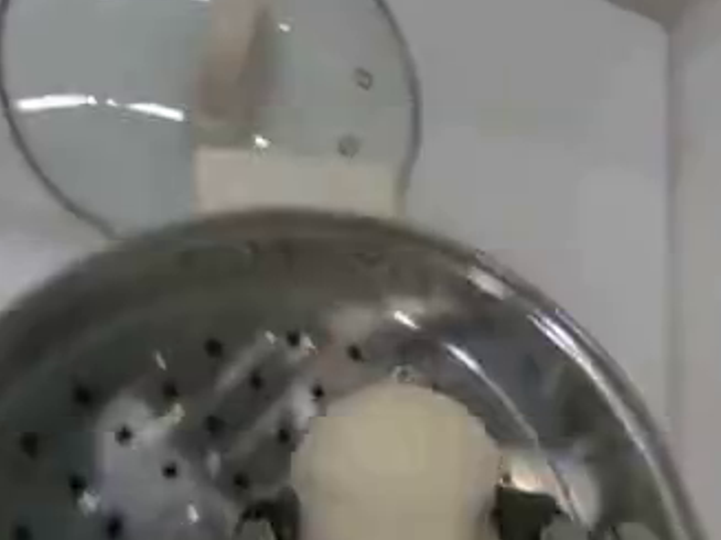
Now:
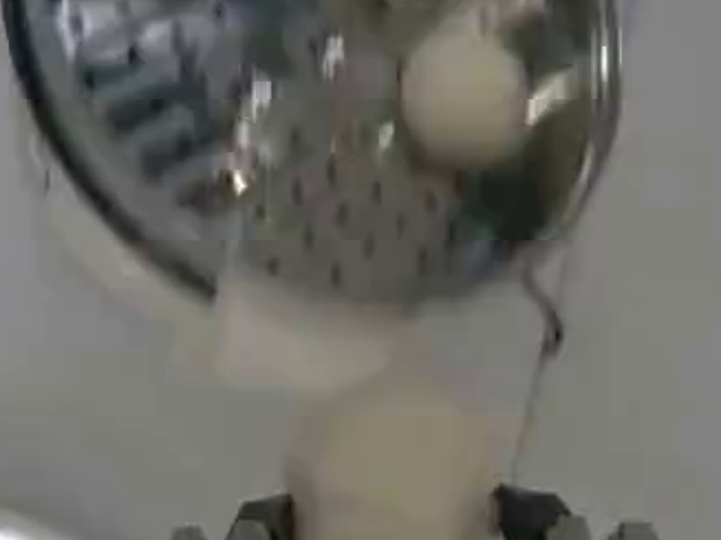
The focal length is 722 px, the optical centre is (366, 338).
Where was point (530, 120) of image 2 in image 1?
out of view
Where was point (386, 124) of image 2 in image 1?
out of view
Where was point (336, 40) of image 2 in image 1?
out of view
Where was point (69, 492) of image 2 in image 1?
out of view
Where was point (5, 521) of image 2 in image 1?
out of view
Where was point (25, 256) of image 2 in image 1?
out of view
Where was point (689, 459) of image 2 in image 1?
out of view
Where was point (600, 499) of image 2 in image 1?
out of view
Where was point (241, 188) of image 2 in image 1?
out of view
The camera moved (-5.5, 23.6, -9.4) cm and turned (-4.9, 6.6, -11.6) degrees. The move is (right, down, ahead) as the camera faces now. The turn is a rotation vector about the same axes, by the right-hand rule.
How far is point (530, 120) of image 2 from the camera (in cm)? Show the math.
Match in image 1: out of view, so can't triangulate
Depth ≈ 39.6 cm
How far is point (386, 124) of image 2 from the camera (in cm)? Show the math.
Match in image 1: out of view, so can't triangulate
Depth ≈ 39.1 cm
